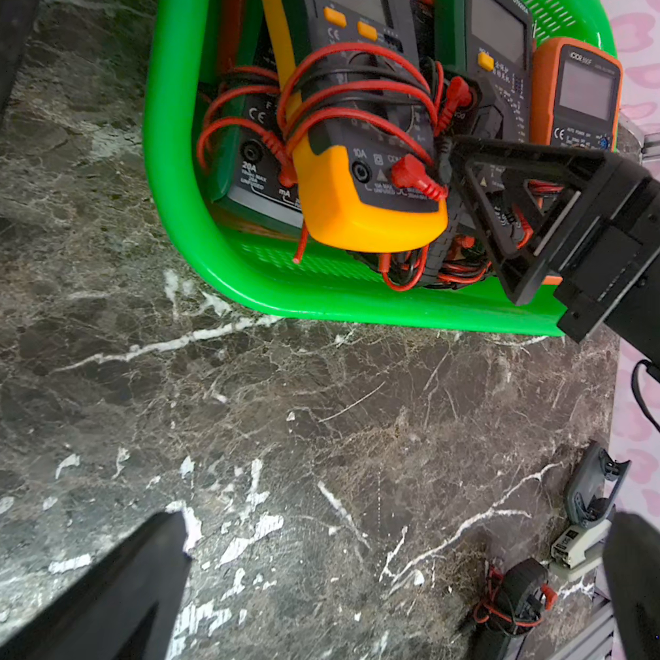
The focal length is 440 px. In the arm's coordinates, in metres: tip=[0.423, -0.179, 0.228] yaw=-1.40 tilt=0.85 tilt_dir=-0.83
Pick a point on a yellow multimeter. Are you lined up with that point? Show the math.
Yellow multimeter: at (354, 99)
Where the gripper would land if lowered vertically: (137, 369)
Error right in the picture ≈ 0.044 m
Error up in the picture ≈ 0.114 m
Picture right, in the arm's axes = (cos(yaw), sin(yaw)) = (cos(-1.40), sin(-1.40)) = (0.170, -0.985)
Picture up, in the arm's axes = (-sin(yaw), cos(yaw)) = (0.985, 0.170)
Move = error right · picture right + error up · picture up = 0.044 · (0.170, -0.985) + 0.114 · (0.985, 0.170) = (0.120, -0.024) m
New position = tip + move = (0.423, -0.179) + (0.120, -0.024) = (0.543, -0.203) m
Distance to move = √(0.120² + (-0.024)²) = 0.122 m
Lined up (within 0.02 m)? 0.122 ≥ 0.02, so no
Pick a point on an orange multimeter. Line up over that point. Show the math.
Orange multimeter: at (577, 93)
Where the gripper would land if lowered vertically: (137, 369)
Error right in the picture ≈ 0.274 m
Error up in the picture ≈ 0.177 m
Picture right, in the arm's axes = (cos(yaw), sin(yaw)) = (cos(-1.40), sin(-1.40)) = (0.170, -0.985)
Picture up, in the arm's axes = (-sin(yaw), cos(yaw)) = (0.985, 0.170)
Move = error right · picture right + error up · picture up = 0.274 · (0.170, -0.985) + 0.177 · (0.985, 0.170) = (0.221, -0.240) m
New position = tip + move = (0.423, -0.179) + (0.221, -0.240) = (0.644, -0.419) m
Distance to move = √(0.221² + (-0.240)²) = 0.326 m
Lined up before moving (within 0.02 m)? 0.326 ≥ 0.02, so no
